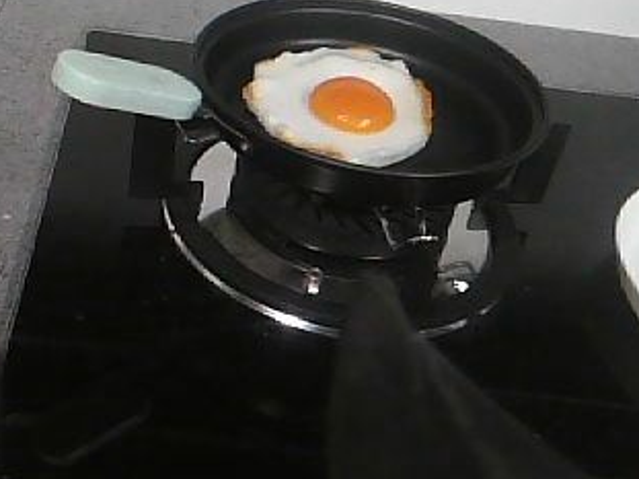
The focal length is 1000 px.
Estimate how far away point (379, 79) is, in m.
0.486
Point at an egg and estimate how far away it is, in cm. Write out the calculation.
Position in the image: (348, 103)
Edges: (254, 74), (429, 126)
Size in the image = √((429 - 254)² + (126 - 74)²) = 183 px
Real size ≈ 8.6 cm
Depth = focal length · real size / size in the image = 1000 · 8.6 / 183 = 47.0 cm
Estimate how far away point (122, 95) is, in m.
0.387
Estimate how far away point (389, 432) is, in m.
0.105
